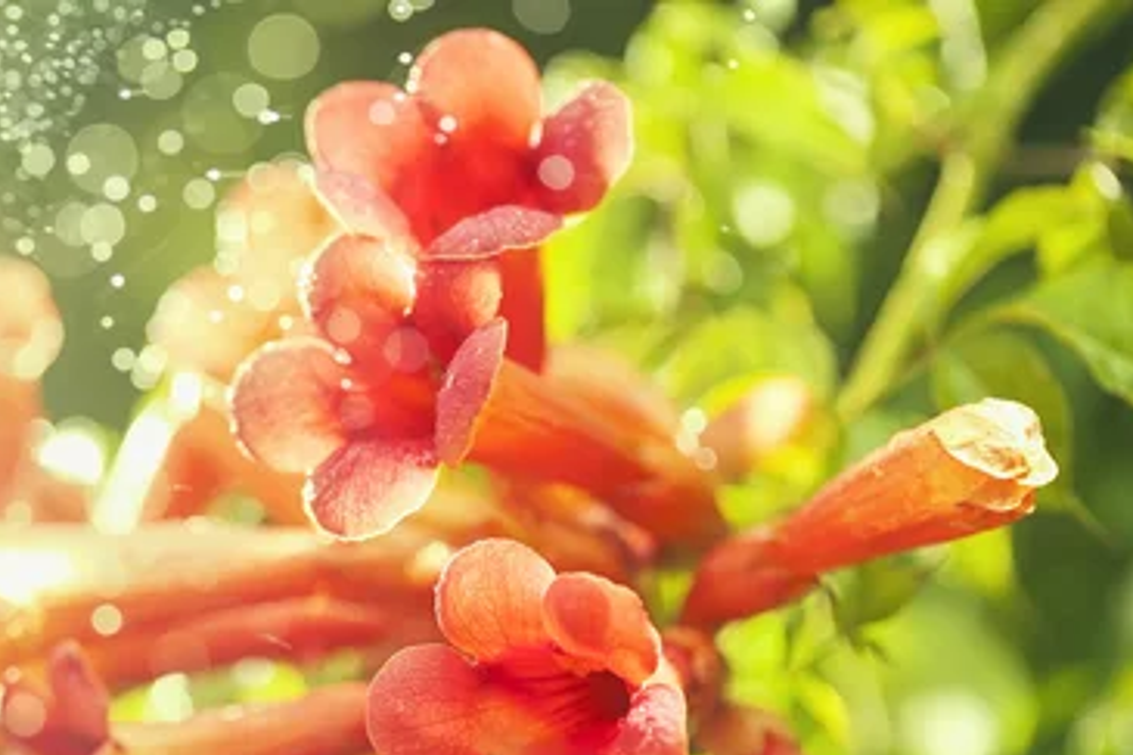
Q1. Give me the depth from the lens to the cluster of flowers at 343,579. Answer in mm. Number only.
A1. 407

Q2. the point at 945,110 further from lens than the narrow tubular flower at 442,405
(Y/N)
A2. Y

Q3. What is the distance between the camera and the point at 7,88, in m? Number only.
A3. 0.437

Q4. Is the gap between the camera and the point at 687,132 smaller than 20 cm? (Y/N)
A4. N

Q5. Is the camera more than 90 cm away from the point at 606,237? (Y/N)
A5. N

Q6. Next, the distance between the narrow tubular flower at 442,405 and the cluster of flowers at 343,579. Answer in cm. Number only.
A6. 7.1

